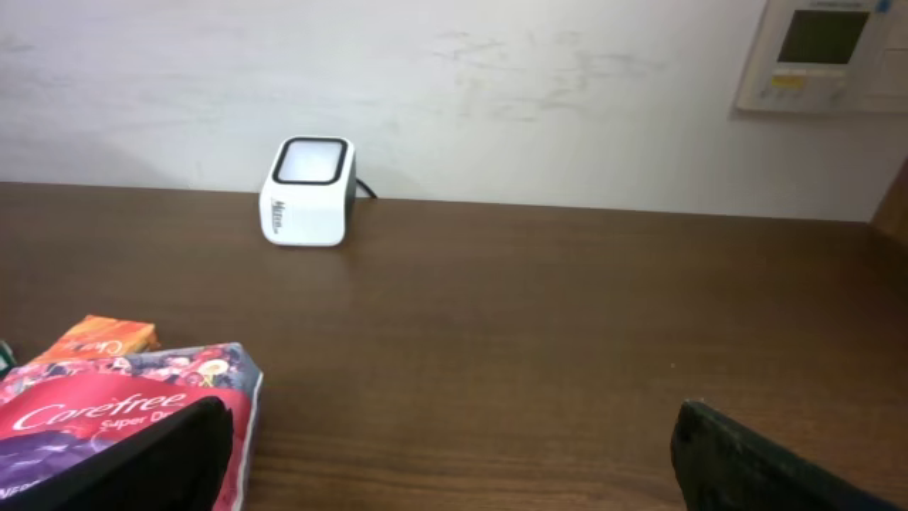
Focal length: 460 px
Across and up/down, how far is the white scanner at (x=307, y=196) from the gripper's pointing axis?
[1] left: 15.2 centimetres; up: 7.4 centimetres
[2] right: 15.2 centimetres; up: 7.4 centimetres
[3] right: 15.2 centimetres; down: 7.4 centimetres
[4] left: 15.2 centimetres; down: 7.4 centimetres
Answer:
4
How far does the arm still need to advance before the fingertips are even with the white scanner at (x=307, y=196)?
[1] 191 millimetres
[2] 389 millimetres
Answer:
2
